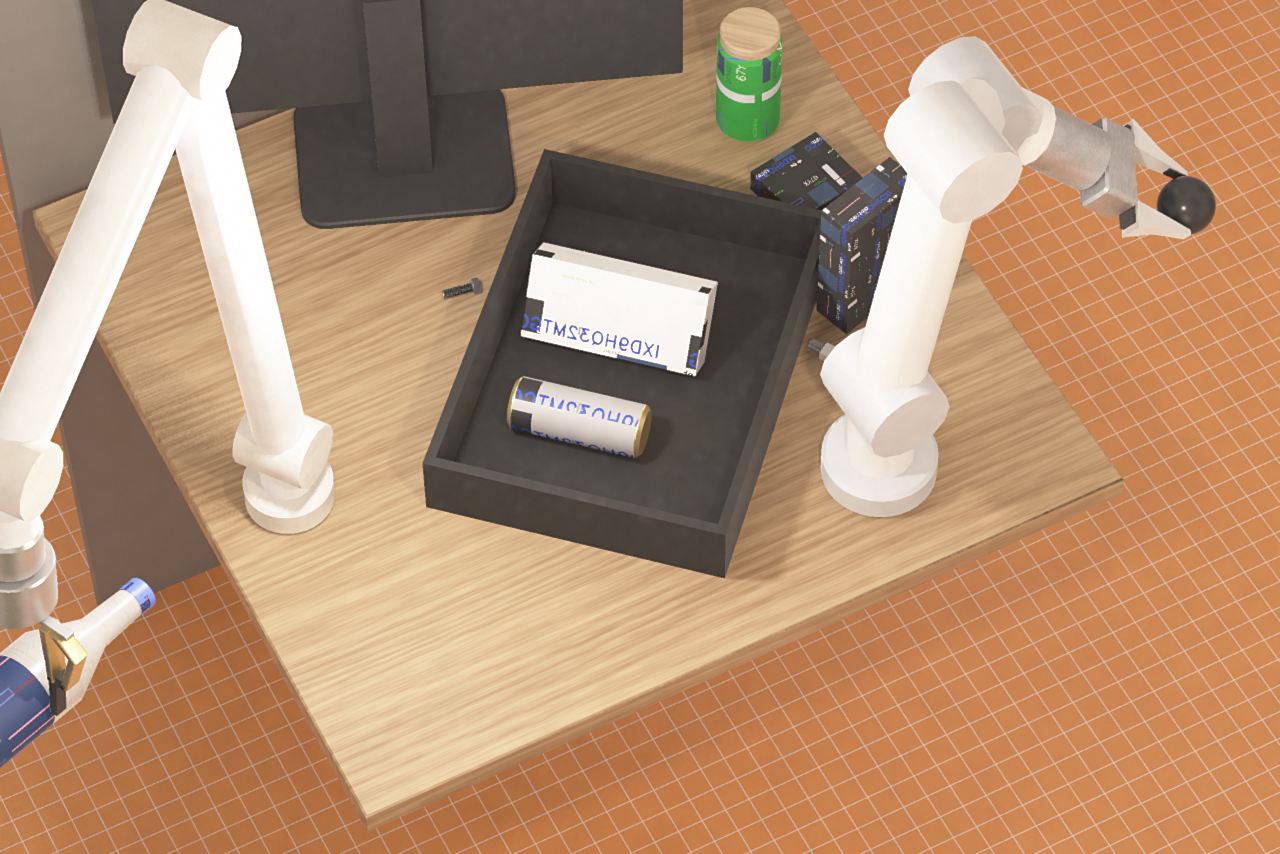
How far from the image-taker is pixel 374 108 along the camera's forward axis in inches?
160.41

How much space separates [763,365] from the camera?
4034 millimetres

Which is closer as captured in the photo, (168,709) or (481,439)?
(481,439)

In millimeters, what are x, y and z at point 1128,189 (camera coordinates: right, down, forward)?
(457, -222, 3806)

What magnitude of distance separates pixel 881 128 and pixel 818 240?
1222 millimetres

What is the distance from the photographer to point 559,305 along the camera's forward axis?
4.009m

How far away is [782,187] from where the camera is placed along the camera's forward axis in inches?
162.55

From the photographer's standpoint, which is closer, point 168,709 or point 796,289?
point 796,289

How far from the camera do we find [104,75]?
408.5 cm

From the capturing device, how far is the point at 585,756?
4697 millimetres

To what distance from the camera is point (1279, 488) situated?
4.907 metres

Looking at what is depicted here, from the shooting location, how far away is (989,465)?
3967 millimetres

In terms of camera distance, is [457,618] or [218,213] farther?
[457,618]

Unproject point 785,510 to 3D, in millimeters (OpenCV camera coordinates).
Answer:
(141, 81, 3938)

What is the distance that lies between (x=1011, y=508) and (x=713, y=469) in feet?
0.956

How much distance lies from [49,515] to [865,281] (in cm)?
130.6

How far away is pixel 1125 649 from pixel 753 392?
93.6 centimetres

